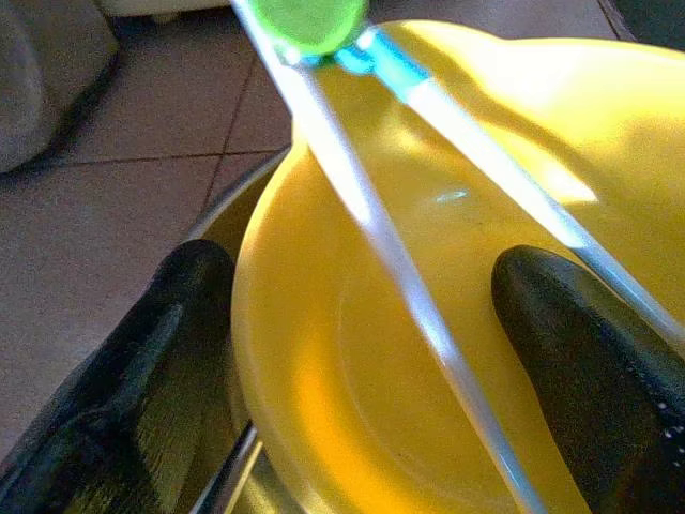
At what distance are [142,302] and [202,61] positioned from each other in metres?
0.210

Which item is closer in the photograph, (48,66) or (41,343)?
(41,343)

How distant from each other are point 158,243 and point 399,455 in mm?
130

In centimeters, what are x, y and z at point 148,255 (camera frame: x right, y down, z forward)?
(-8.0, 0.1, 17.2)

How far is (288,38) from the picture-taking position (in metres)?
0.085

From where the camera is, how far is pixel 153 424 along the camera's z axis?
0.205 ft

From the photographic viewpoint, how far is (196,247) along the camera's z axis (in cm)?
9.2

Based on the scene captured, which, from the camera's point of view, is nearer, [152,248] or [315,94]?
[315,94]

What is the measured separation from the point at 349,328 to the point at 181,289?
0.044 metres

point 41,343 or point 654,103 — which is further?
point 41,343

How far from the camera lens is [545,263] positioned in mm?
90

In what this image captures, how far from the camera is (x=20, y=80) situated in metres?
0.180

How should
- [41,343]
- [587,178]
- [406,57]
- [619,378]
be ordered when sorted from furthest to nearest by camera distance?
[41,343], [587,178], [406,57], [619,378]

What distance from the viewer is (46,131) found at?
0.627ft

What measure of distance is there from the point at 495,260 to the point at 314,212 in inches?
2.04

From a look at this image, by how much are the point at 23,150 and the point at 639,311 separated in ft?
0.759

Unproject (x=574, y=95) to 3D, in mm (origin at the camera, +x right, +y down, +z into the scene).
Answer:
(56, -39, 104)

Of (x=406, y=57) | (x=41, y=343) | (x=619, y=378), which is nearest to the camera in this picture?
(x=619, y=378)

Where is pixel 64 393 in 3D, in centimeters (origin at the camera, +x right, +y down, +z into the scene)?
(-4.0, 2.0, 6.0)

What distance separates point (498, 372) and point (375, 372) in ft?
0.092

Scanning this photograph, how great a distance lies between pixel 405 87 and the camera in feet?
0.281

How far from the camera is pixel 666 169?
10.2 centimetres

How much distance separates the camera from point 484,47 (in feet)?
0.332
